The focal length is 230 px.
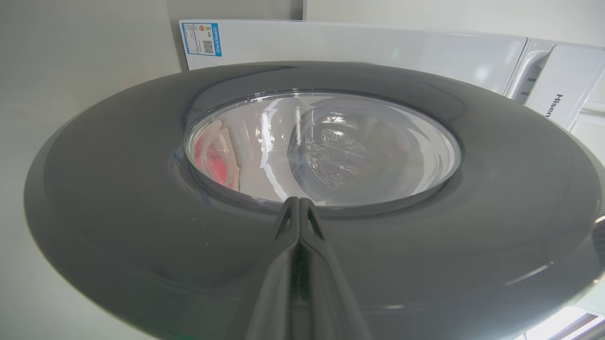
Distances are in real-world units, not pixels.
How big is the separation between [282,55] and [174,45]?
0.805 feet

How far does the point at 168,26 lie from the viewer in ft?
1.475

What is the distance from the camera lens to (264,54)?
1.483 ft

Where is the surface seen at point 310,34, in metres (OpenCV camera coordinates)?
(0.009, -0.256, 0.396)

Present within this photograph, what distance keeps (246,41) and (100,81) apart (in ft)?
0.878

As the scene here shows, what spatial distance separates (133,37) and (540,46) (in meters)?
0.656

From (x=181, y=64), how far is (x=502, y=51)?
0.607 meters

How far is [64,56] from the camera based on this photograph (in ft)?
1.026

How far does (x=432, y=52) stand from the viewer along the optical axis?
1.124 ft

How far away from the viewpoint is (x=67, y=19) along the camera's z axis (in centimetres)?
30.2

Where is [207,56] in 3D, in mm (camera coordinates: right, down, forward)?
(-216, -275, 501)

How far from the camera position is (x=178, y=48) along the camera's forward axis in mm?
491

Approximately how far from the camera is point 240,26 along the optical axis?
438mm

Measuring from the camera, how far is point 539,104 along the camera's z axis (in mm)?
350

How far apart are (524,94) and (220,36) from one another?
21.96 inches

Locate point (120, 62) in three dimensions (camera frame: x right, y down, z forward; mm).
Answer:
(-326, -210, 389)

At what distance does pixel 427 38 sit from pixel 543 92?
0.674ft

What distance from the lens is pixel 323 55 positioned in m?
0.408
